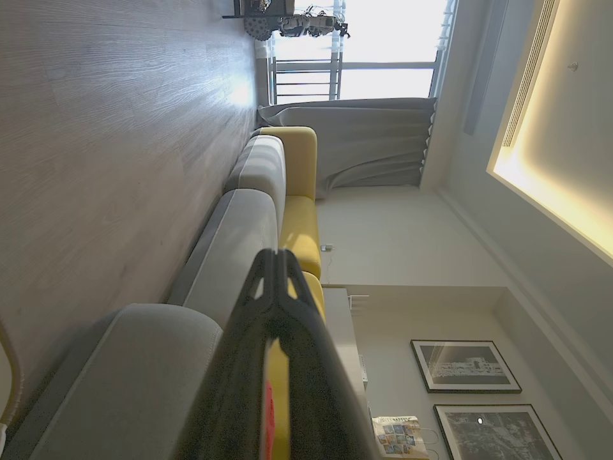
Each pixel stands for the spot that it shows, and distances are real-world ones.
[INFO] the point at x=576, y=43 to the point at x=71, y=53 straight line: 3.57 m
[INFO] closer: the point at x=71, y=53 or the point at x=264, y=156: the point at x=71, y=53
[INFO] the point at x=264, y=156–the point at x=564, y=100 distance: 2.66 m
